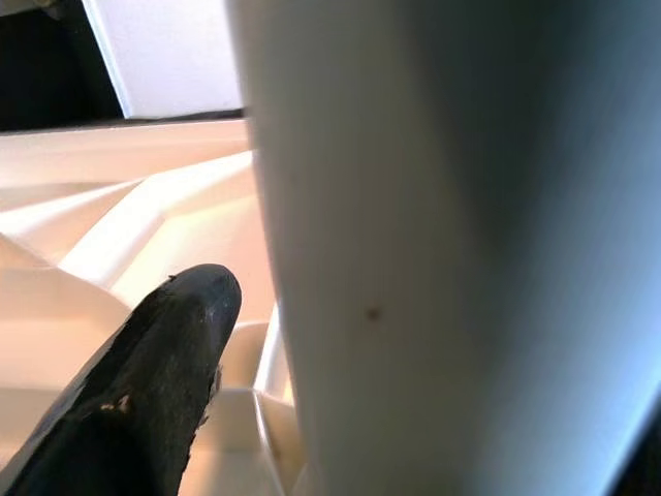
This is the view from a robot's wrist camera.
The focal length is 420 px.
Based on this photo, what's the distance between the point at (218, 302) and the point at (134, 106) (metres)? Digits only. -> 0.550
Assess if the point at (152, 40) is at a larger distance from the camera than the point at (43, 220). -> Yes
What's the z-distance of the point at (182, 330) from the camera (metres)? Digits only. -> 0.070
What is the distance between the point at (43, 220) and the point at (479, 379), measured point to point (metres)? Digits only. -> 0.210
Could you estimate how far the point at (134, 106) is from the camera (metres)? Digits only. -> 0.541
is the camera less than 0.046 m away from the point at (479, 379) -> No
distance from the point at (138, 185) to the point at (182, 330) (metres)? Digits only. -> 0.185
Of the point at (138, 185) and the point at (218, 302), which has the smaller depth? -> point at (218, 302)
